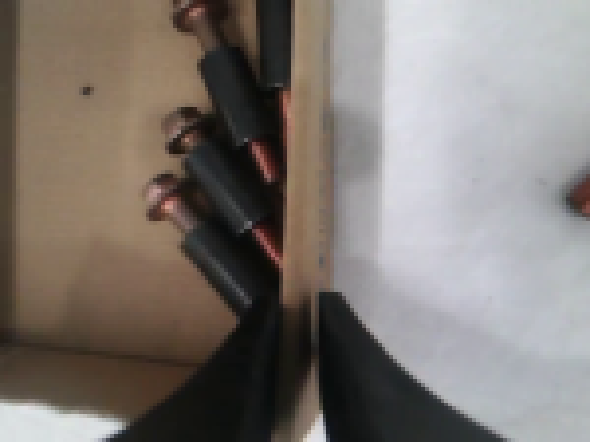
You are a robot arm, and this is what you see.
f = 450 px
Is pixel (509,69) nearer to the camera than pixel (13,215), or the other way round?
pixel (509,69)
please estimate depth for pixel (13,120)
0.181 m
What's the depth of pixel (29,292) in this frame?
0.177 m
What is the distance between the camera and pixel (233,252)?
0.141 m
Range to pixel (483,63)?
0.149 m
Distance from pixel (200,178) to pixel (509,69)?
0.103 m
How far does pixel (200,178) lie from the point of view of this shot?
0.142 m
